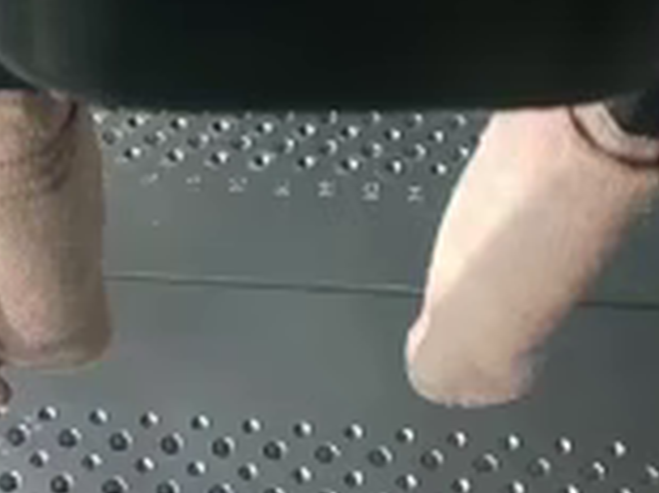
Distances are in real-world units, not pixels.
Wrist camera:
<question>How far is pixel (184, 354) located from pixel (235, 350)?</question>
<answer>around 2.1 centimeters</answer>
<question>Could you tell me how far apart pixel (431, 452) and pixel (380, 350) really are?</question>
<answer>around 4.9 centimeters</answer>
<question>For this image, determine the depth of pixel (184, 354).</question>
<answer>around 52.2 centimeters</answer>
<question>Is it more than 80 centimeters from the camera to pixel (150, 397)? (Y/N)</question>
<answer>N</answer>
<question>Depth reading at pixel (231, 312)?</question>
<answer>around 53.7 centimeters</answer>
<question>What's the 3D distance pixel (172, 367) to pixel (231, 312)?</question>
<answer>around 3.7 centimeters</answer>
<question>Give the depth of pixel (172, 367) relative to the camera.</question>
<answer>around 51.8 centimeters</answer>
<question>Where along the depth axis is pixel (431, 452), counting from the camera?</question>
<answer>around 50.3 centimeters</answer>
